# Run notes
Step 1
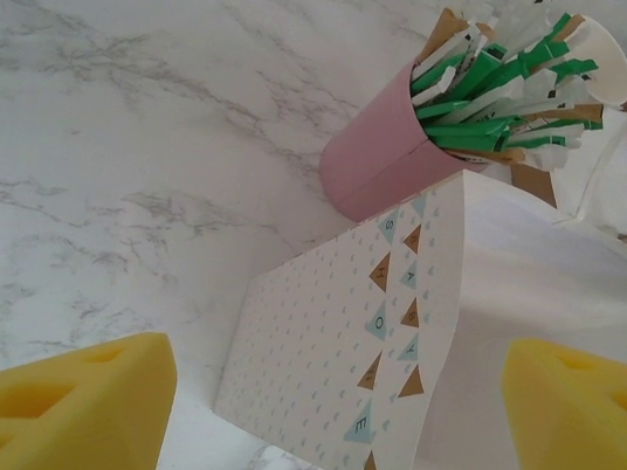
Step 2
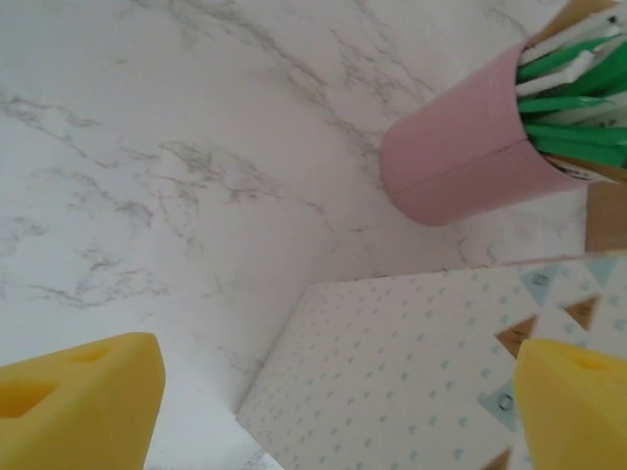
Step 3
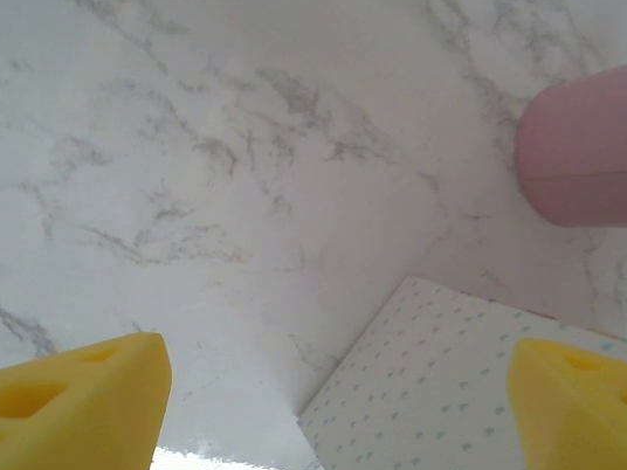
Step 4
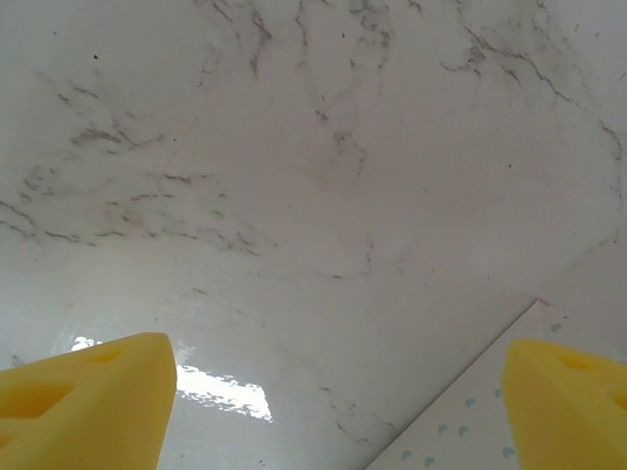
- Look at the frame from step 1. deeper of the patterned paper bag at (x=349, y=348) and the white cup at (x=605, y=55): the white cup
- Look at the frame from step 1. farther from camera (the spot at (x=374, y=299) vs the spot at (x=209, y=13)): the spot at (x=209, y=13)
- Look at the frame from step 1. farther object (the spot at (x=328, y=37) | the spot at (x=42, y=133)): the spot at (x=328, y=37)
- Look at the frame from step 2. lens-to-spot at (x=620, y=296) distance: 0.124 metres
